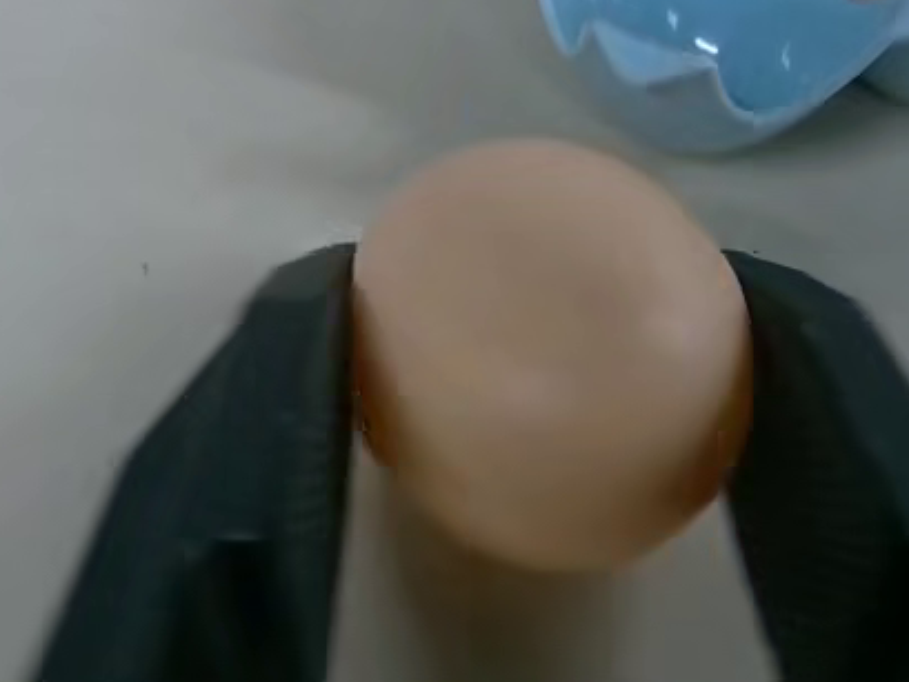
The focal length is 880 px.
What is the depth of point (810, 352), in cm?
7.4
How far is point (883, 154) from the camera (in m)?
0.139
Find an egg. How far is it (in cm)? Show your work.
Location: (550, 316)
Edge pixels: (354, 356), (750, 356)
Span in the image = 750 - 354 = 396 px
Actual span ≈ 3.7 cm
Depth = focal length · actual span / span in the image = 880 · 3.7 / 396 = 8.2 cm
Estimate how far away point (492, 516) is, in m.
0.078
